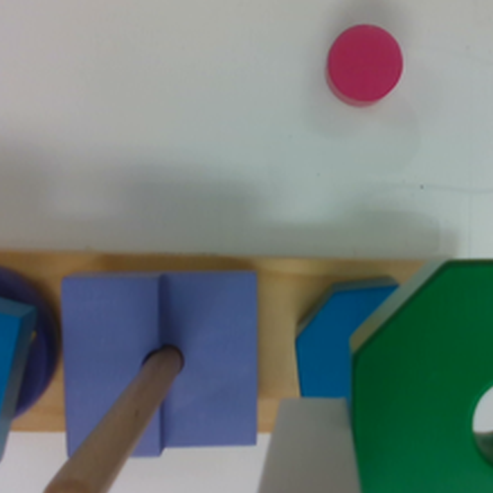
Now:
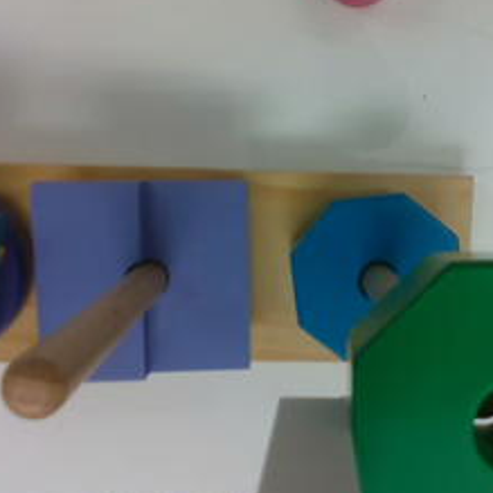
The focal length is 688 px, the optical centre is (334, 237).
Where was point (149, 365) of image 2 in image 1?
[164, 442]
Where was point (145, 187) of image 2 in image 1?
[163, 280]
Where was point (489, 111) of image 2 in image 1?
[481, 200]
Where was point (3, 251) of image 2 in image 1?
[35, 334]
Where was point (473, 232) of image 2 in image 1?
hidden
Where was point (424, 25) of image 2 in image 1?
[421, 123]
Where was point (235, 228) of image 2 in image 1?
[244, 316]
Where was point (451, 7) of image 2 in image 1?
[445, 107]
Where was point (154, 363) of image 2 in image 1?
[168, 439]
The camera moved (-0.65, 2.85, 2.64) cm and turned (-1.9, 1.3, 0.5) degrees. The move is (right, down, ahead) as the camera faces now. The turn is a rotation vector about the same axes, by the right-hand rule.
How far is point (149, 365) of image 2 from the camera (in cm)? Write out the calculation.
Same point in image 1: (164, 442)
Lens distortion: small
Without the rotation = (164, 442) rotated by (1.9, -1.3, -0.5) degrees = (151, 420)
Disparity in y = 420 − 365 = 55 px
Pixels from centre = 420 − 237 = 183 px
Depth = (focal length × move down − pixels from centre × move ahead) ÷ disparity = (688 × 2.85 − 183 × 2.64) ÷ 55 = (1960.8 − 483.12) ÷ 55 = 1477.68 ÷ 55 = 26.9 cm
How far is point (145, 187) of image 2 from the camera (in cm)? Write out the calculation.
Same point in image 1: (163, 280)
Lens distortion: small
Without the rotation = (163, 280) rotated by (1.9, -1.3, -0.5) degrees = (147, 259)
Disparity in y = 259 − 187 = 72 px
Pixels from centre = 259 − 237 = 22 px
Depth = (focal length × move down − pixels from centre × move ahead) ÷ disparity = (688 × 2.85 − 22 × 2.64) ÷ 72 = (1960.8 − 58.08) ÷ 72 = 1902.72 ÷ 72 = 26.4 cm
